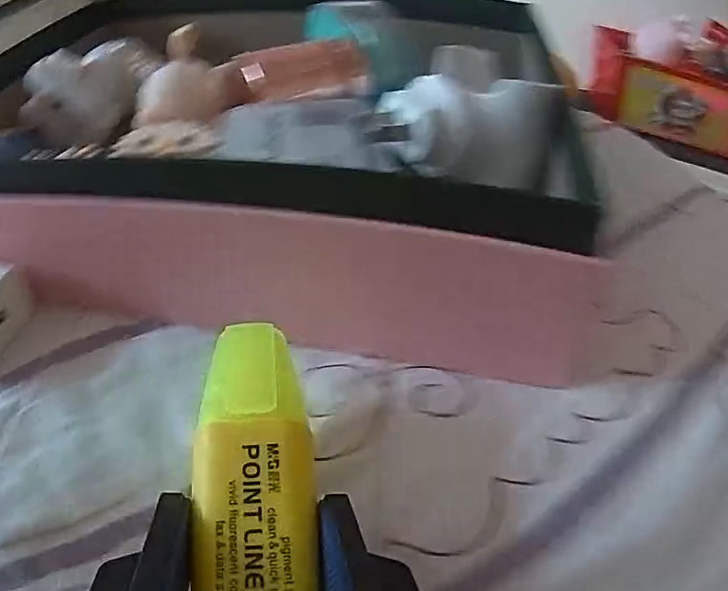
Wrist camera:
* **the yellow highlighter at (x=253, y=572) camera distance:** 0.09 metres
* **estimated 3D distance, the yellow highlighter at (x=253, y=572) to the surface at (x=44, y=326):** 0.13 metres
* **the surface at (x=112, y=394) range from camera:** 0.16 metres
* **farther one between the surface at (x=66, y=576) and the surface at (x=44, y=326):** The surface at (x=44, y=326)
* **depth at the surface at (x=547, y=249):** 0.14 metres
* **the surface at (x=247, y=455) camera distance:** 0.11 metres
* **camera range to the surface at (x=52, y=435):** 0.14 metres
* **estimated depth of the surface at (x=574, y=304):** 0.14 metres
